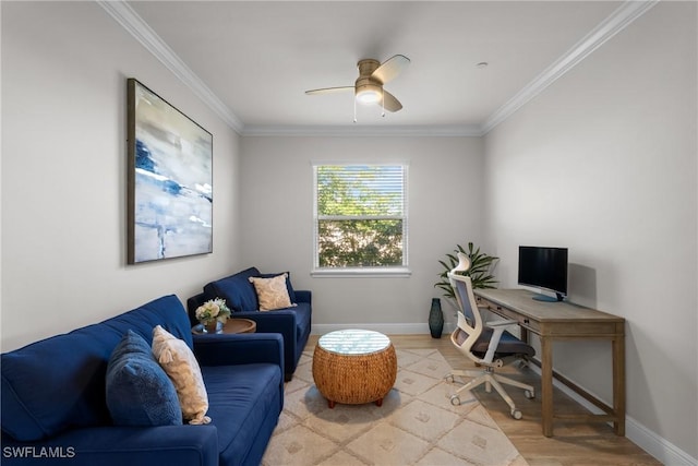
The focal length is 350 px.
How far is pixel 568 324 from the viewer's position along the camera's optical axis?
89.4 inches

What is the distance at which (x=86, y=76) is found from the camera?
73.4 inches

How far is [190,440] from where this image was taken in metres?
1.22

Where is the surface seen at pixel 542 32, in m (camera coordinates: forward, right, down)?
(2.40, 1.34, -1.39)

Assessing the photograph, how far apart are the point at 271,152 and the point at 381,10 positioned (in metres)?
2.71

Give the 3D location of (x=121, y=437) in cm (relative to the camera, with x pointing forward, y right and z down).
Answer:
(123, -81, 72)

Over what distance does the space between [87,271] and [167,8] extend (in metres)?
1.62

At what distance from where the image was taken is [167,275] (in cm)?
266

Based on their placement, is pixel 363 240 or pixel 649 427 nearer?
pixel 649 427

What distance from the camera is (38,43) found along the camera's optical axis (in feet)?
5.18

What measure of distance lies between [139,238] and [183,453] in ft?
4.89

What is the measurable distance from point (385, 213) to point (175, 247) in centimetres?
270

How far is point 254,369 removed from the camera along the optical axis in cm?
217

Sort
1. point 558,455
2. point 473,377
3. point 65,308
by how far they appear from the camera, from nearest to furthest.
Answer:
point 65,308 → point 558,455 → point 473,377

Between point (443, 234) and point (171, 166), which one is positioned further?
point (443, 234)

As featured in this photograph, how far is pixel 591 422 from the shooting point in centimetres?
237

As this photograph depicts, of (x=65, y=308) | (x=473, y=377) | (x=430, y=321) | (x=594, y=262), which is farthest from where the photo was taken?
(x=430, y=321)

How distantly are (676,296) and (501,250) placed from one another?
2.12 meters

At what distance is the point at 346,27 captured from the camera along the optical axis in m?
2.31

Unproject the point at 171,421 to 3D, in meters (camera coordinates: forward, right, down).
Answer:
(1.34, -0.69, 0.73)

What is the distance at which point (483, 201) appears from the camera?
454 cm

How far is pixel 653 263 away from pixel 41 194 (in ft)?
10.7

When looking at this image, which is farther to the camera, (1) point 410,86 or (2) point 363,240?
(2) point 363,240
